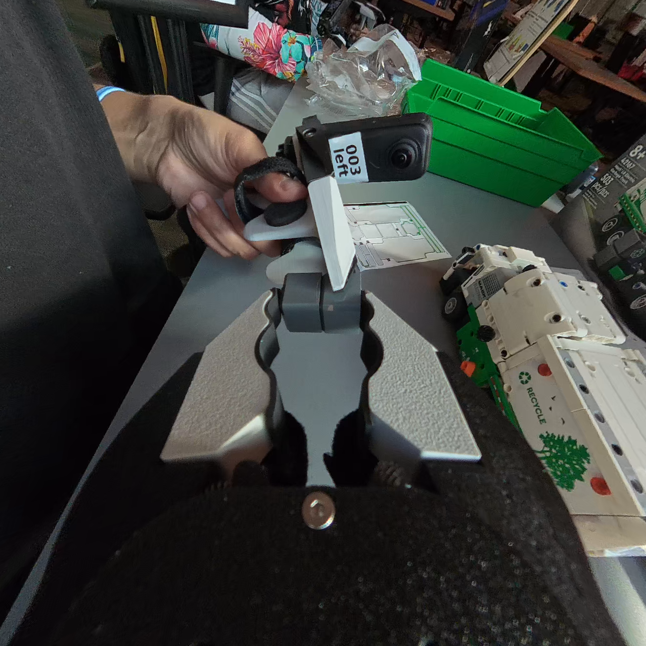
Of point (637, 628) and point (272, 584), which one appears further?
point (637, 628)

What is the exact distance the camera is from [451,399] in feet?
0.25

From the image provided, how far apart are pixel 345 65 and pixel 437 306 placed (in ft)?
1.47

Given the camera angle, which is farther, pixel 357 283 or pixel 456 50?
pixel 456 50

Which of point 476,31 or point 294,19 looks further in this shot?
point 476,31

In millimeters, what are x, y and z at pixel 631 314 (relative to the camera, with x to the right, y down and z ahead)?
(411, -11, 361)

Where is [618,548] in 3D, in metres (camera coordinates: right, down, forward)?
(0.144, 0.110, 0.132)

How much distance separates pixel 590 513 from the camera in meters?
0.14

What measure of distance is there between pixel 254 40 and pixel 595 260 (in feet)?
2.81

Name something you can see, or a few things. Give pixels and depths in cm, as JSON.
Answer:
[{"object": "grey table", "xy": [454, 209], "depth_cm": 42.8}, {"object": "green bin", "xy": [496, 139], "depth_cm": 41.7}, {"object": "printed sheet", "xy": [392, 232], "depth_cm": 35.3}]

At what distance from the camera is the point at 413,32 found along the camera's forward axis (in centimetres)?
223.6

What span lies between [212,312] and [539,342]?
0.24 metres

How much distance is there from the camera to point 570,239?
0.45 meters

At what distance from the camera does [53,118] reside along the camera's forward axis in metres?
0.14

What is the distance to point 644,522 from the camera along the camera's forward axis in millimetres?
122

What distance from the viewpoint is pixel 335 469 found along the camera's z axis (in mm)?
186

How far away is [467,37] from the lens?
3.363 feet
